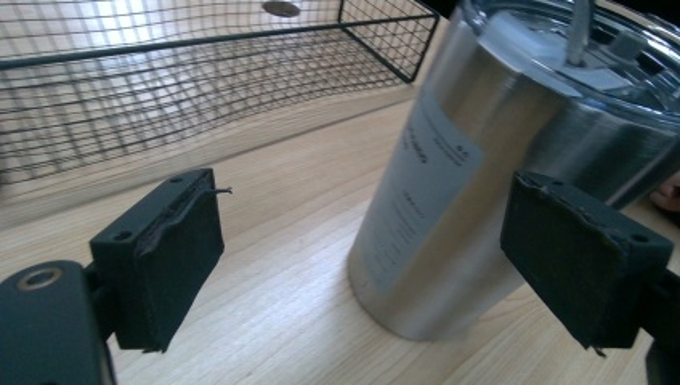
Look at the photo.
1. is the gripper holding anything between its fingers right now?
No, the fingers are open and not gripping anything.
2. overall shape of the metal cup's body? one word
Cylindrical
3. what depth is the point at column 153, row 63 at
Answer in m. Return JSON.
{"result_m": 0.321}
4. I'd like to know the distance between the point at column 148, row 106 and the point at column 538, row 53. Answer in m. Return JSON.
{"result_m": 0.287}
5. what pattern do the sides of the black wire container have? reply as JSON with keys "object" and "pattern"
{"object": "black wire container", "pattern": "grid mesh"}
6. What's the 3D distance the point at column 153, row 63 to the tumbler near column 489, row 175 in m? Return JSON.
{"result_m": 0.325}
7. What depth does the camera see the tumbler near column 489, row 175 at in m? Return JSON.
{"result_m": 0.113}
